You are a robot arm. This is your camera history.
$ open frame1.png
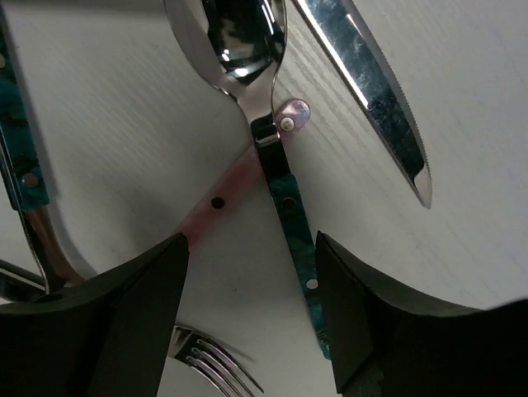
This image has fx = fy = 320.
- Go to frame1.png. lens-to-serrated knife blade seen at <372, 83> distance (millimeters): 138
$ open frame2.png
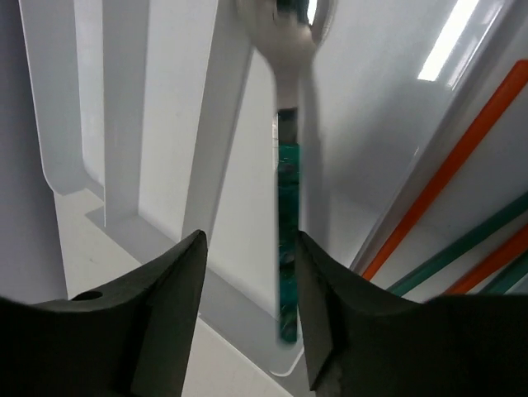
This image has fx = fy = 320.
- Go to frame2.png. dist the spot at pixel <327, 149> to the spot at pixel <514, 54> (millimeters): 81
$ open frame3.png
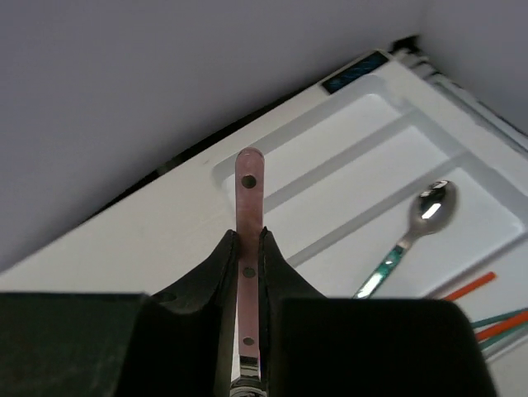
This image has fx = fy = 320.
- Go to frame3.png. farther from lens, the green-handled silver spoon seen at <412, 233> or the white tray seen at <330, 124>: white tray
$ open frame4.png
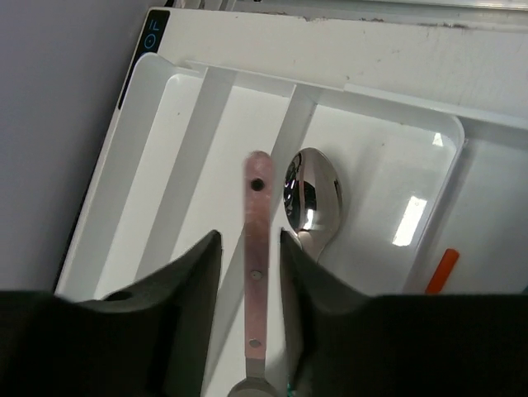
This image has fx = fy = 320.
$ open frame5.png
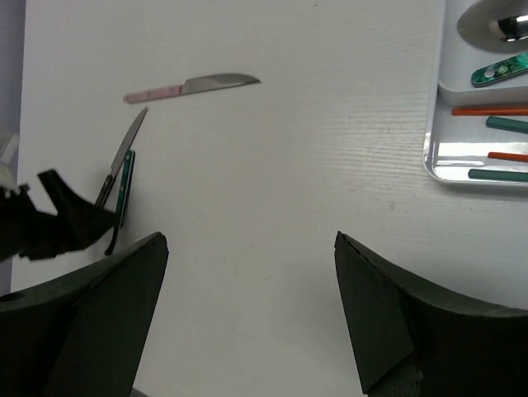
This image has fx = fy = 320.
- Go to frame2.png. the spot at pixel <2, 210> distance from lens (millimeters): 351
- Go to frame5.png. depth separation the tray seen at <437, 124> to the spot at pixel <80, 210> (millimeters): 131
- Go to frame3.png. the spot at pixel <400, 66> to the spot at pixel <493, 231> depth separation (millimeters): 136
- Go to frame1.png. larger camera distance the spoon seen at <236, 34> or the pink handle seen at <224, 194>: pink handle
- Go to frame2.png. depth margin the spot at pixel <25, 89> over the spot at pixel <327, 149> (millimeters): 152
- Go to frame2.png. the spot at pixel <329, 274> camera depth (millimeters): 94
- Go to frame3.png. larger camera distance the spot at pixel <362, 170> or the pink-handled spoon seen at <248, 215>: spot at pixel <362, 170>
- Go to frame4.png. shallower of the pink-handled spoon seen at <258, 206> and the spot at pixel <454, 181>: pink-handled spoon seen at <258, 206>
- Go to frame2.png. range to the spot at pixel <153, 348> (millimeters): 79
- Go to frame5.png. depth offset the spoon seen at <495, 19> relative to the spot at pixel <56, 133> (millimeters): -343
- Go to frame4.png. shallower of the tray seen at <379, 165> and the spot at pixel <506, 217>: spot at pixel <506, 217>
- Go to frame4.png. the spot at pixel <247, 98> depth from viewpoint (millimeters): 258
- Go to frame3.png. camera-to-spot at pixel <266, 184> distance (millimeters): 434
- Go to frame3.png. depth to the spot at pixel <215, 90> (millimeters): 441
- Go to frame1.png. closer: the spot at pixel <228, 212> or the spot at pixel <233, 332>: spot at pixel <228, 212>
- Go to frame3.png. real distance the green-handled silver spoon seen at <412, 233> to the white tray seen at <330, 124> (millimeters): 187
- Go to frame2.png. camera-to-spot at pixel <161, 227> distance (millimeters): 272
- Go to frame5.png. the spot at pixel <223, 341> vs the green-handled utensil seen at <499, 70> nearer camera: green-handled utensil seen at <499, 70>
